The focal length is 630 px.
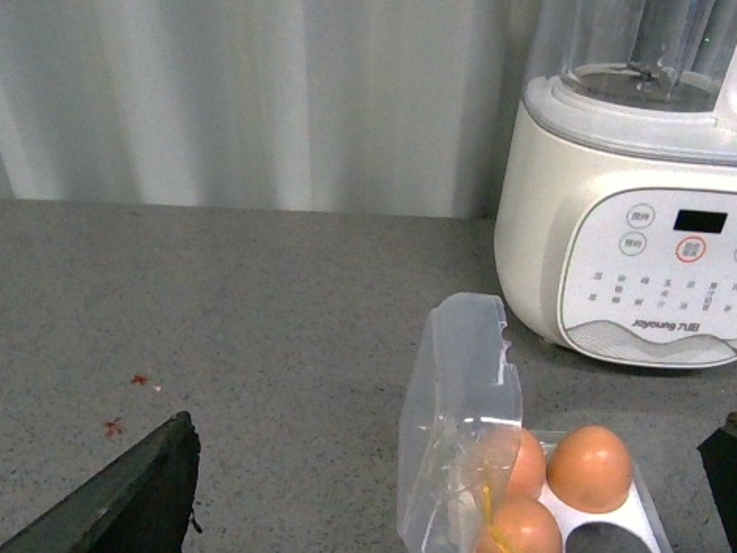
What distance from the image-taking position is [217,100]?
2.159ft

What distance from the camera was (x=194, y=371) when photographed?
0.45m

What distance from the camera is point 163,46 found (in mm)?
612

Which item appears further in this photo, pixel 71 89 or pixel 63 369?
pixel 71 89

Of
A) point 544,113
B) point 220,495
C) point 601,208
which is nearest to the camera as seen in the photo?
point 220,495

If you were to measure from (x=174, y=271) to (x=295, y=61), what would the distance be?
227 mm

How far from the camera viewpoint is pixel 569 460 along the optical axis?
0.31 meters

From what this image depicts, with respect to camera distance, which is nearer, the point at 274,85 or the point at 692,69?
the point at 692,69

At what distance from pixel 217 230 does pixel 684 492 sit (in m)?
0.49

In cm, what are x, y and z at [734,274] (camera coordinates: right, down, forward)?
(23.8, -0.2, 39.3)

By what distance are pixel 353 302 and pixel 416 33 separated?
0.879 ft

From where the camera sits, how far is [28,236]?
0.63 metres

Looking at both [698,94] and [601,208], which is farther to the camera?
[698,94]

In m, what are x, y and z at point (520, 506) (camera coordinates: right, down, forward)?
(0.070, 0.106, 0.280)

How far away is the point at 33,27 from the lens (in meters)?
0.62

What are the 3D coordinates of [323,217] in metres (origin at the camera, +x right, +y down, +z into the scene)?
(-0.048, -0.064, 0.692)

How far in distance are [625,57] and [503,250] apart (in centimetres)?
18.4

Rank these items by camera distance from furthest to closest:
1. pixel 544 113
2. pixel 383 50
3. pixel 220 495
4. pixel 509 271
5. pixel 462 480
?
pixel 383 50 → pixel 509 271 → pixel 544 113 → pixel 220 495 → pixel 462 480

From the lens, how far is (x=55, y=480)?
1.178 ft

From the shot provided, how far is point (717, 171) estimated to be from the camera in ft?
1.21

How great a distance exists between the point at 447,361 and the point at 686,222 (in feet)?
0.71

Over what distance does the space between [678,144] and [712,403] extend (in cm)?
19.0

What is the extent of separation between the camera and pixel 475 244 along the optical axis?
2.110 ft
